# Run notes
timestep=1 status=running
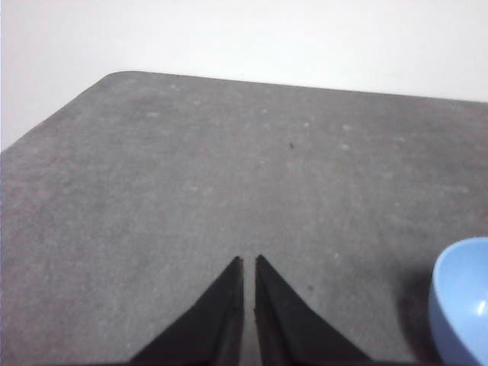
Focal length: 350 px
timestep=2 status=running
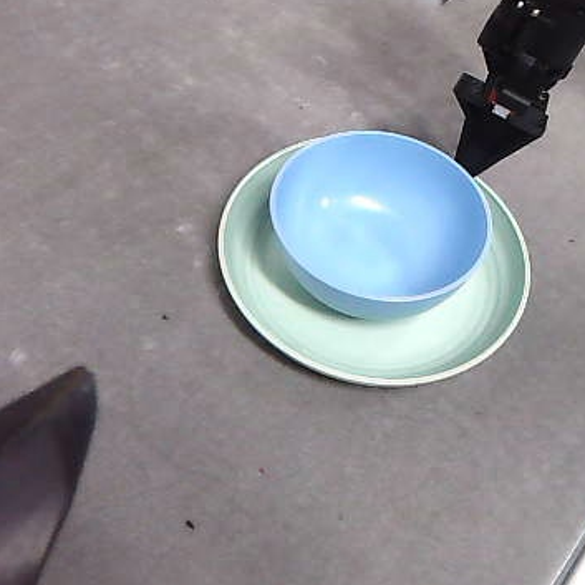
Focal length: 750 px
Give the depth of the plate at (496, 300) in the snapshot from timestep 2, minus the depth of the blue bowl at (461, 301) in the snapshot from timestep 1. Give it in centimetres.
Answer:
24.3 centimeters
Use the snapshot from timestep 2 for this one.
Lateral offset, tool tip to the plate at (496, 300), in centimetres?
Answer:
right by 7.7 centimeters
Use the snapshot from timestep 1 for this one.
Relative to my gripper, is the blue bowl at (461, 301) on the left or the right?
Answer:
right
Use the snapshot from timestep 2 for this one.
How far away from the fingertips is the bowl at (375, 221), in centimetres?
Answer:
about 39.8 centimeters
